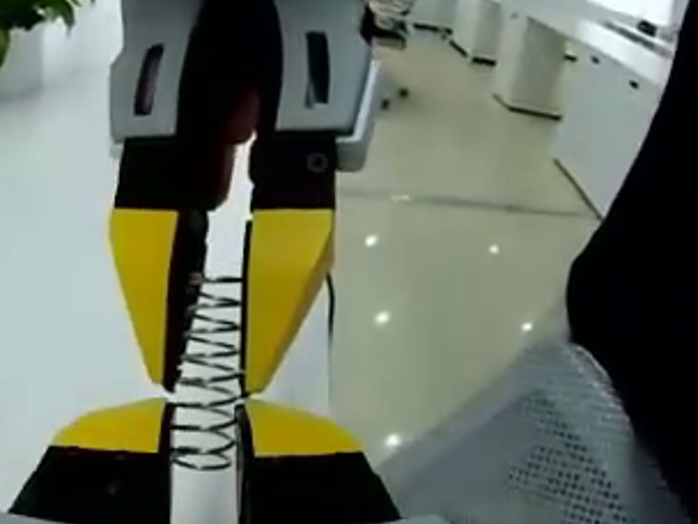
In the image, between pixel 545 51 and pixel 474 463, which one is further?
pixel 545 51

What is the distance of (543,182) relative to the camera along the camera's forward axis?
2599 millimetres

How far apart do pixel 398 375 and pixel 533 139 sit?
2310mm

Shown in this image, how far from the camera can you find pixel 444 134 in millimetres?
2910

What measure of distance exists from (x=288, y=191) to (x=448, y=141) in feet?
9.376

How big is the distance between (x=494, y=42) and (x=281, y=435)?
4.798m

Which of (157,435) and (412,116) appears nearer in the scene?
(157,435)

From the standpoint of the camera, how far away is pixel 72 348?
31.5 centimetres

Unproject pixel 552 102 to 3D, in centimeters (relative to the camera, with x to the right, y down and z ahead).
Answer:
(162.0, -110.9, 336.2)

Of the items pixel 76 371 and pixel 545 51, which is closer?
pixel 76 371

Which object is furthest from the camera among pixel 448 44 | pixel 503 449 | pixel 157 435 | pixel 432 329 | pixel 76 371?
pixel 448 44

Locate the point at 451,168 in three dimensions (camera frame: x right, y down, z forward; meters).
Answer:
(0.558, -0.470, 2.530)

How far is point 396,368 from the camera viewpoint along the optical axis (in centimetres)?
145.7

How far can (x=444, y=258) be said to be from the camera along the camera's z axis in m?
1.921

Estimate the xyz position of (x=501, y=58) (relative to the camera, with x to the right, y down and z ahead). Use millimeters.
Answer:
(1252, -1463, 3385)

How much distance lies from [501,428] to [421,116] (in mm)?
3084

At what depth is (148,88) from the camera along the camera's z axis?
0.420 ft

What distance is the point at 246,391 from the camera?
11.5 centimetres

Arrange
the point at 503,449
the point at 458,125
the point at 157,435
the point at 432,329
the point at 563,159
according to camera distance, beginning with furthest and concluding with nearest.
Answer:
the point at 458,125
the point at 563,159
the point at 432,329
the point at 503,449
the point at 157,435

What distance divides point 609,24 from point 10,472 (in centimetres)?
524.6

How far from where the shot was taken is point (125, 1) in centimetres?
13.2

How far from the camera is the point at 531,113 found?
347.1cm

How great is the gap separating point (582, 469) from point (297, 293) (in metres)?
0.153
